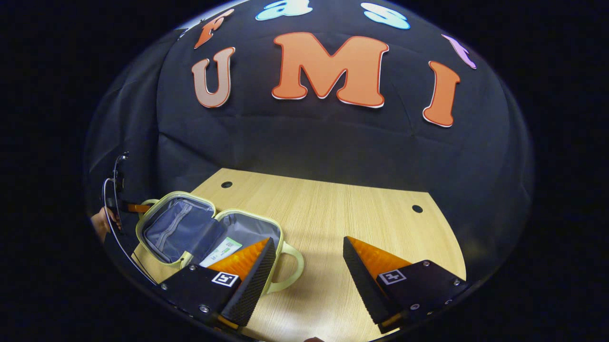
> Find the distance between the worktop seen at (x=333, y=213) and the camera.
50.5 centimetres
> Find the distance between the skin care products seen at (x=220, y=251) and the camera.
30.5 centimetres
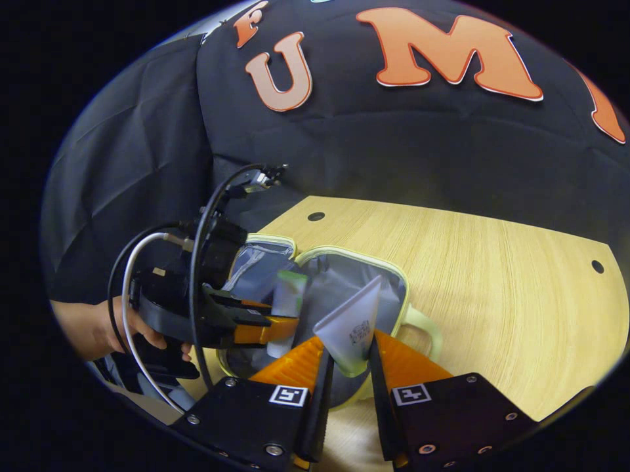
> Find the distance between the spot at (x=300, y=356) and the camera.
10.2 centimetres
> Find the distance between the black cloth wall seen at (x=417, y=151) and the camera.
42.1 centimetres
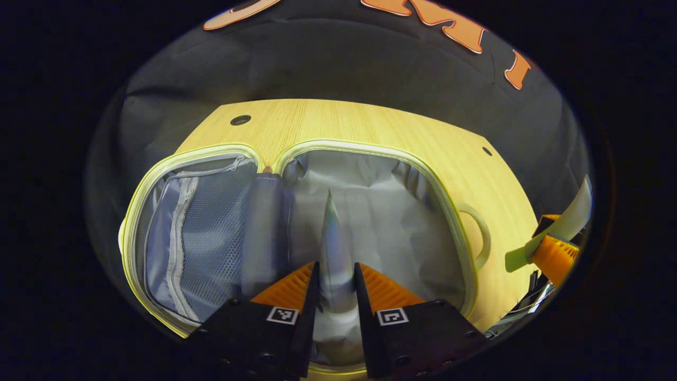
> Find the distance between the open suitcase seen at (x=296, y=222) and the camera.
20.6 centimetres
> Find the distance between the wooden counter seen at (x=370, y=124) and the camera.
41.7 centimetres
